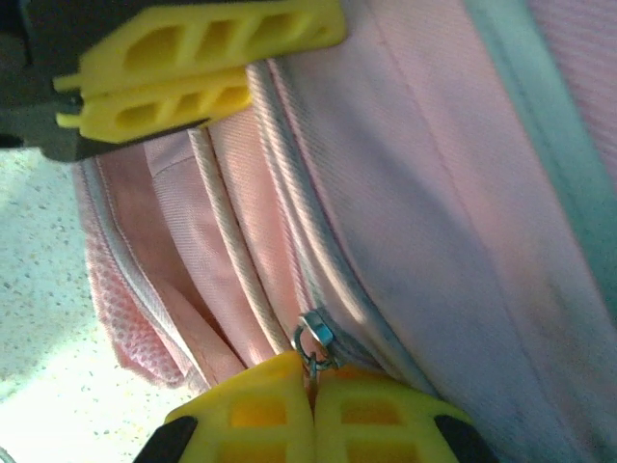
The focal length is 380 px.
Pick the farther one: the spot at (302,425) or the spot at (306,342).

the spot at (306,342)

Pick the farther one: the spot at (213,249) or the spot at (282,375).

the spot at (213,249)

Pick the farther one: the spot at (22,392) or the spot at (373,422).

the spot at (22,392)

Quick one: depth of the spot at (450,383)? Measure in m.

0.072 metres

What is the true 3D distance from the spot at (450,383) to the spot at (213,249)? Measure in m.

0.074 metres

